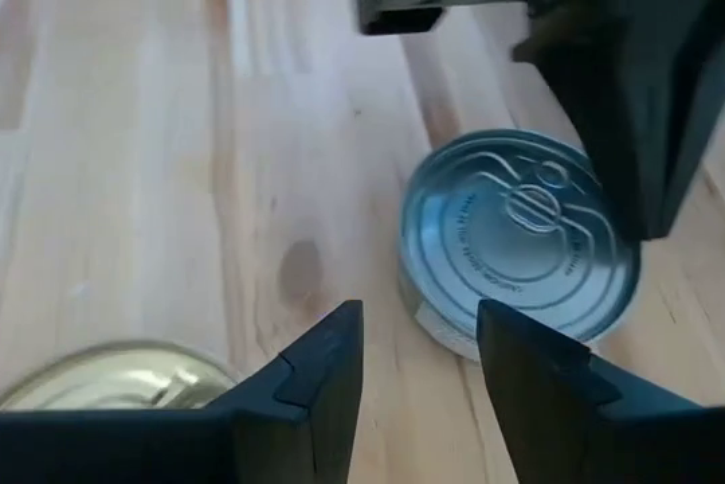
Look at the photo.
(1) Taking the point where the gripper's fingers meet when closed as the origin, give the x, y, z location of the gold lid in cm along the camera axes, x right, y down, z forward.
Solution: (-8.2, 1.8, 0.4)
